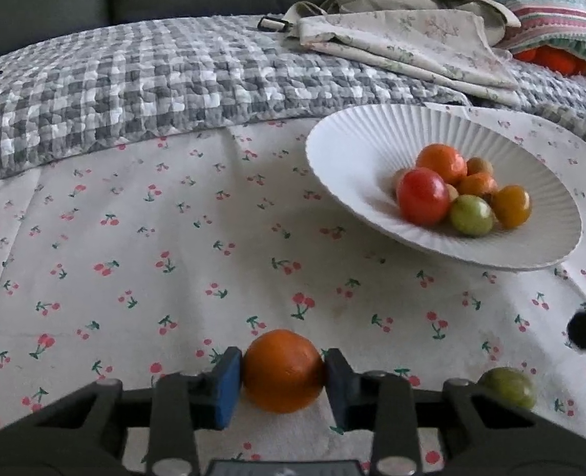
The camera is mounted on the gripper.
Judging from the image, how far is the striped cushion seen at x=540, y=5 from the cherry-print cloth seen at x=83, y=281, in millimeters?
800mm.
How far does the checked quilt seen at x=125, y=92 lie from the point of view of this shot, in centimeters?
33.7cm.
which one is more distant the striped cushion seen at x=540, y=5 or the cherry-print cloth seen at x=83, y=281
The striped cushion.
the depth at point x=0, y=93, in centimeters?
31.9cm.
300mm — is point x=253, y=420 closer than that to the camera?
Yes.
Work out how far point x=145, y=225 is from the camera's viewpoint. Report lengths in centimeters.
25.8cm.
